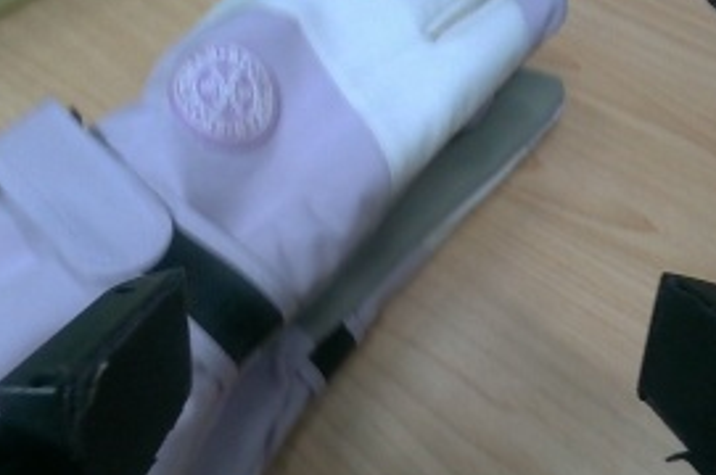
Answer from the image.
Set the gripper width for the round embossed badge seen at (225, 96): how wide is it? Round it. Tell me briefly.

The round embossed badge seen at (225, 96) has a width of 1 inch.

